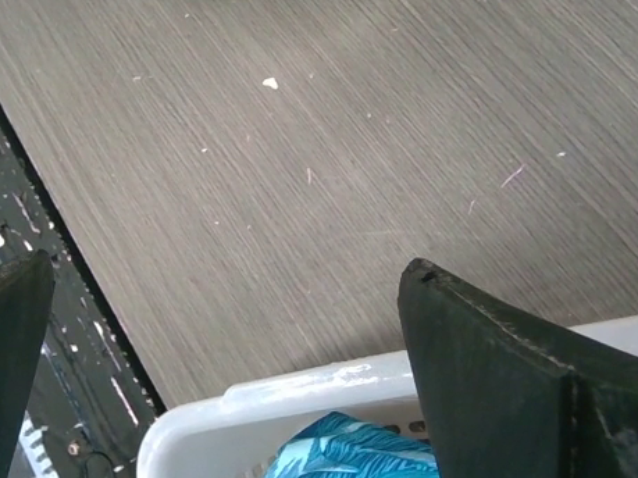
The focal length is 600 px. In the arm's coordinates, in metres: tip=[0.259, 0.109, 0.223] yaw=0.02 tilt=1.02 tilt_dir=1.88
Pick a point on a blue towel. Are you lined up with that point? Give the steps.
Blue towel: pixel (353, 473)
Spot straight below the gripper: (390, 257)
Gap right in the picture ≈ 0.002 m
Gap up in the picture ≈ -0.087 m
Picture right, in the arm's axes = (cos(yaw), sin(yaw)) = (cos(0.02), sin(0.02)) = (1.000, 0.020)
Picture up, in the arm's axes = (-sin(yaw), cos(yaw)) = (-0.020, 1.000)
Move = gap right × picture right + gap up × picture up = 0.002 × (1.000, 0.020) + (-0.087) × (-0.020, 1.000) = (0.004, -0.087) m
Target = tip + move = (0.259, 0.109) + (0.004, -0.087) = (0.263, 0.022) m
Distance to move = √(0.004² + (-0.087)²) = 0.087 m
Lined up (within 0.02 m)? 0.087 ≥ 0.02, so no
